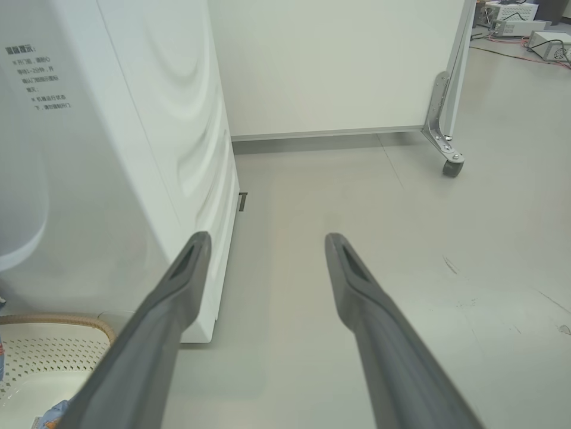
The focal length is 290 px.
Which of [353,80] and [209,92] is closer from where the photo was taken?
[209,92]

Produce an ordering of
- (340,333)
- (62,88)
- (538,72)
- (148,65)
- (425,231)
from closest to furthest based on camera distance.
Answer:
1. (62,88)
2. (148,65)
3. (340,333)
4. (425,231)
5. (538,72)

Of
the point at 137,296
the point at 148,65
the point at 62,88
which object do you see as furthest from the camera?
the point at 137,296

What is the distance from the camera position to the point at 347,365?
467 mm

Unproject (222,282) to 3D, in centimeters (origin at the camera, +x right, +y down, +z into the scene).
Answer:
(-12.5, 13.3, 56.7)

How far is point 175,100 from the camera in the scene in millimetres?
349

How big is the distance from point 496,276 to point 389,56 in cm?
58.3

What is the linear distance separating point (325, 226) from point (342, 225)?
39mm

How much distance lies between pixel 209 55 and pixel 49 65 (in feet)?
1.274

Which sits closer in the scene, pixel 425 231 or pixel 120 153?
pixel 120 153

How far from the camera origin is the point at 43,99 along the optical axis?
7.61 inches

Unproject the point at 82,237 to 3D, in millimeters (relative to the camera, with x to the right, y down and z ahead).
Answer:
(-215, 24, 287)

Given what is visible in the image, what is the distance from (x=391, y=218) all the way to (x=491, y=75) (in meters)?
1.256

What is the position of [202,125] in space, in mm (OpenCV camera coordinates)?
(-135, -145, 462)

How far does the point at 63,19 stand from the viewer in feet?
0.551

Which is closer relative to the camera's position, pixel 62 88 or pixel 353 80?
pixel 62 88

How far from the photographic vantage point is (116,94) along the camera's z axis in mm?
224

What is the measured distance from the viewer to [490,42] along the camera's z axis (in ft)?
6.520

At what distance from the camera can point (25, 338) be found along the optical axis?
0.388 meters

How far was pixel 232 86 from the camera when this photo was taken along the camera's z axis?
31.65 inches

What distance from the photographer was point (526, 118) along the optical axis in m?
1.100

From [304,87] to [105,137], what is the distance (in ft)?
2.299

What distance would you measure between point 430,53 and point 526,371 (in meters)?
0.736
